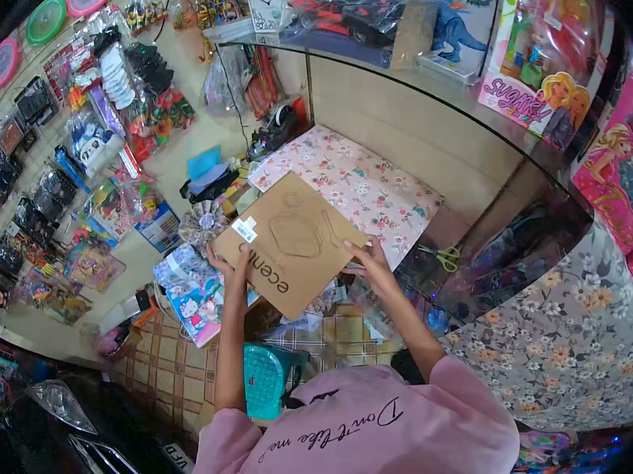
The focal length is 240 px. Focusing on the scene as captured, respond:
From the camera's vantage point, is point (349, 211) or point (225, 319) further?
point (349, 211)

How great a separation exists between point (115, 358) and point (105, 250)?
843 millimetres

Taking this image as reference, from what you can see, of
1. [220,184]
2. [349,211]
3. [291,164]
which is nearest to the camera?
[349,211]

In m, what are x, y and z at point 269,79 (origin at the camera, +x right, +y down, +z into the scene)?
(-0.163, -0.548, 0.703)

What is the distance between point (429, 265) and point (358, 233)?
1.336ft

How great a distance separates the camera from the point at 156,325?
1.386 m

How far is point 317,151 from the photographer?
750 millimetres

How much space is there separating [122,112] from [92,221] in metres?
0.624

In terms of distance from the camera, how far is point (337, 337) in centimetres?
138.7

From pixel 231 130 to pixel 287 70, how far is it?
26.00 inches

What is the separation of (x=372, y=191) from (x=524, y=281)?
46.5cm

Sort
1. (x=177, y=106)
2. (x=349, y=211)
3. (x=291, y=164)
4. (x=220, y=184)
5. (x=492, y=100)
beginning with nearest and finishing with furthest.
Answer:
(x=492, y=100) → (x=349, y=211) → (x=291, y=164) → (x=177, y=106) → (x=220, y=184)

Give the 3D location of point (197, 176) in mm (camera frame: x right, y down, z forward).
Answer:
(-688, -351, 1254)

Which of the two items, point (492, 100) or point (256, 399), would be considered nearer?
point (492, 100)

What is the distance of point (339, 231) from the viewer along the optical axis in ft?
1.484

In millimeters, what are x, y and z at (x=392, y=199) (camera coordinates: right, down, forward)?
(210, -104, 644)

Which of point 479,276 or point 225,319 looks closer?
point 225,319

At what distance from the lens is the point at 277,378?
84.0 cm

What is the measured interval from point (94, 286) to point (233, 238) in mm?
1457

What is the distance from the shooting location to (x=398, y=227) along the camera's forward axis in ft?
1.968

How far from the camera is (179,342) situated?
1343 millimetres

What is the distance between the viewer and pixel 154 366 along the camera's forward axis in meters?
1.230

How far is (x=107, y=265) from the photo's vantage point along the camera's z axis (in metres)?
1.073
